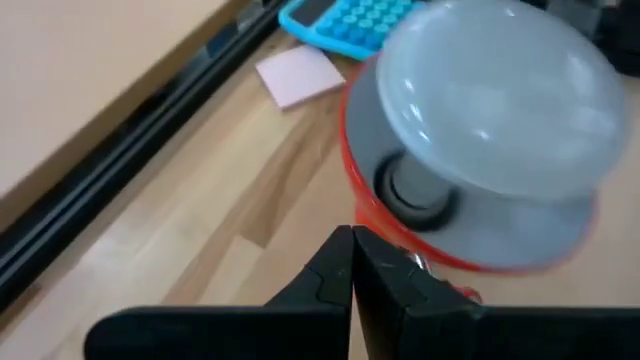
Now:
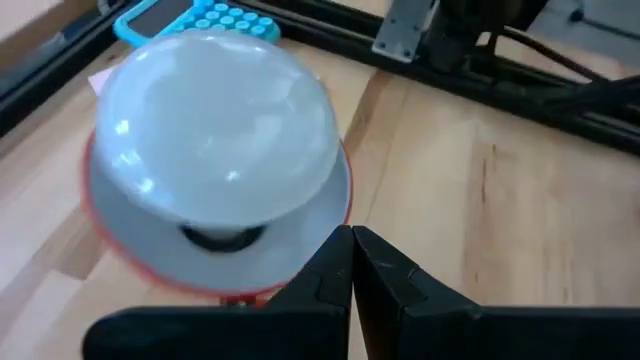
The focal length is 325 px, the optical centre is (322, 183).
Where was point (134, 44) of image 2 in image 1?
[295, 34]
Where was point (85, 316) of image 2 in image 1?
[267, 280]
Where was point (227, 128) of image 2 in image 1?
[526, 92]
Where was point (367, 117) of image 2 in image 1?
hidden
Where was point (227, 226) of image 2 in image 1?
[533, 194]
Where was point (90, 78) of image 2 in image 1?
[257, 66]
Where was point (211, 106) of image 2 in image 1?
[505, 69]
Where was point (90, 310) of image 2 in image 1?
[271, 276]
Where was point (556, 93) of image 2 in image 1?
out of view
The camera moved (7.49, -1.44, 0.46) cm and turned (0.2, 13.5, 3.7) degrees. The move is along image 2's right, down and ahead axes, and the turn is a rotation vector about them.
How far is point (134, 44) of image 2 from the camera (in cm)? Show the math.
Match in image 1: (295, 34)
Lens distortion: small
Corrected for the turn = (295, 34) rotated by (-0.2, -13.5, -3.7) degrees = (205, 32)
Shift in x = 205 − 134 = 71 px
Pixels from centre = 205 − 322 = -117 px
Depth = (focal length × move right − pixels from centre × move ahead) / shift = (325 × 7.49 − (-117) × 0.46) / 71 = (2434.25 − (-53.82)) / 71 = 2488.07 / 71 = 35.0 cm
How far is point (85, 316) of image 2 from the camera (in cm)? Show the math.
Match in image 1: (267, 280)
Lens distortion: small
Corrected for the turn = (267, 280) rotated by (-0.2, -13.5, -3.7) degrees = (190, 294)
Shift in x = 190 − 85 = 105 px
Pixels from centre = 190 − 322 = -132 px
Depth = (focal length × move right − pixels from centre × move ahead) / shift = (325 × 7.49 − (-132) × 0.46) / 105 = (2434.25 − (-60.72)) / 105 = 2494.97 / 105 = 23.8 cm
